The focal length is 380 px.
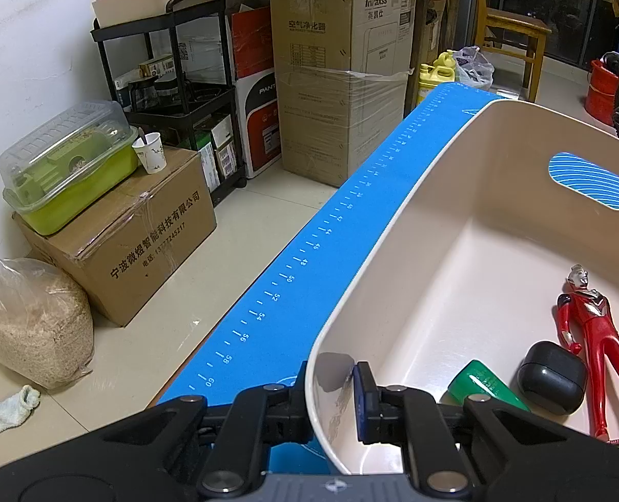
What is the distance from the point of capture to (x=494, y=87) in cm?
174.2

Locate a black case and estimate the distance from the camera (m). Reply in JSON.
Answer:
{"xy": [552, 384], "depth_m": 0.184}

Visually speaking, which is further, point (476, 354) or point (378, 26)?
point (378, 26)

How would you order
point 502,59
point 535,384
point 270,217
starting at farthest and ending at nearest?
1. point 502,59
2. point 270,217
3. point 535,384

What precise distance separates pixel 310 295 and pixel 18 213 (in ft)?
2.49

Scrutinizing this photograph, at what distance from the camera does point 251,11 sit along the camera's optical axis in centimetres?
84.1

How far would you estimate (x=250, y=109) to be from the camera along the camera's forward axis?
1.02 metres

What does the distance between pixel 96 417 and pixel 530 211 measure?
0.82 metres

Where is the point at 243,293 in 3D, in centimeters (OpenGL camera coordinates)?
(-15.2, -9.5, -86.1)

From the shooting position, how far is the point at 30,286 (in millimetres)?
639

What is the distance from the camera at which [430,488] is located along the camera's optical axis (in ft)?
0.17

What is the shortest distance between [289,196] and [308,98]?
287 millimetres

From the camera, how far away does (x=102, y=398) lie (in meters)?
0.68

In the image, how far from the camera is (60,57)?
75.7cm

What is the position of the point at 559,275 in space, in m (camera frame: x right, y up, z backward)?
(0.208, -0.017, -0.271)

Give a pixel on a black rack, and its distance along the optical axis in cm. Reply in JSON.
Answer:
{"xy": [183, 84], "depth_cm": 82.0}

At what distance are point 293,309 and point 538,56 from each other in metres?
1.93

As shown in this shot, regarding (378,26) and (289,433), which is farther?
(378,26)

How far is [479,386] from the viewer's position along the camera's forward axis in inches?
7.29

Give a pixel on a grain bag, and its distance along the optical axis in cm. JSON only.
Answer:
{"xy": [34, 319], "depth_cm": 63.0}

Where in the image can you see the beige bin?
[439, 186]
